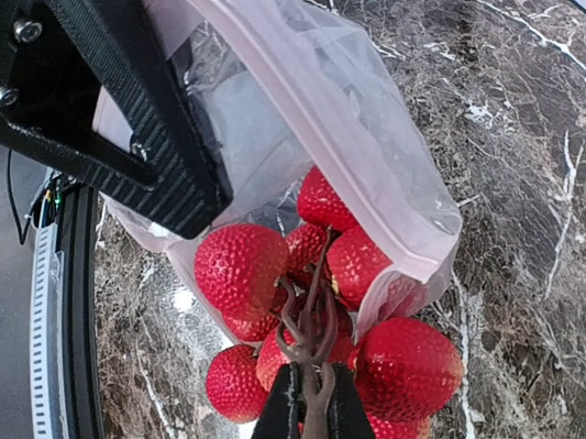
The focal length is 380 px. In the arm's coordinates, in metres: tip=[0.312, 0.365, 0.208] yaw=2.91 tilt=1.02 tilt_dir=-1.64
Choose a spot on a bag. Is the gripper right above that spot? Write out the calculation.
Bag: at (294, 88)
Going straight down, the gripper lands at: (313, 378)
Gap right in the picture ≈ 0.010 m, ignoring height (the point only appears left of the landing spot because of the viewpoint)
Gap up in the picture ≈ 0.051 m
Picture right, in the arm's axes = (cos(yaw), sin(yaw)) = (cos(2.91), sin(2.91)) = (-0.973, 0.230)
Picture up, in the arm's axes = (-sin(yaw), cos(yaw)) = (-0.230, -0.973)
Move = gap right × picture right + gap up × picture up = 0.010 × (-0.973, 0.230) + 0.051 × (-0.230, -0.973) = (-0.021, -0.047) m
New position = tip + move = (0.312, 0.365) + (-0.021, -0.047) = (0.291, 0.318) m
Distance to move = √((-0.021)² + (-0.047)²) = 0.051 m
Lined up (within 0.02 m)? 0.051 ≥ 0.02, so no
